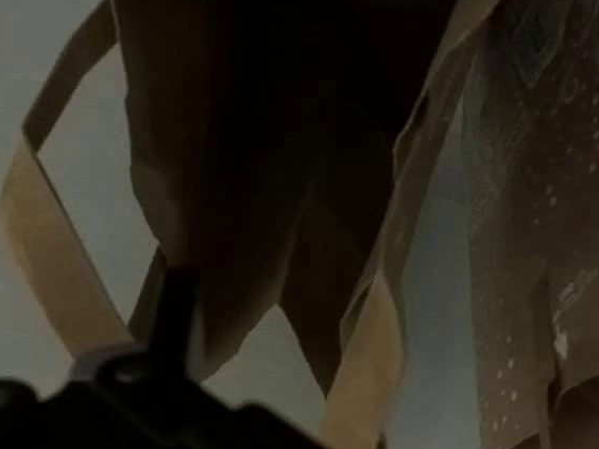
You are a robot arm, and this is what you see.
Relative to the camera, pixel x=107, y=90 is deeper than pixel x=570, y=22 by twenty-nine centimetres.
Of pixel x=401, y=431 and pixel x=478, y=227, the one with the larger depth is pixel x=401, y=431.
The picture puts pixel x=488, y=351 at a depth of forty-eight centimetres.
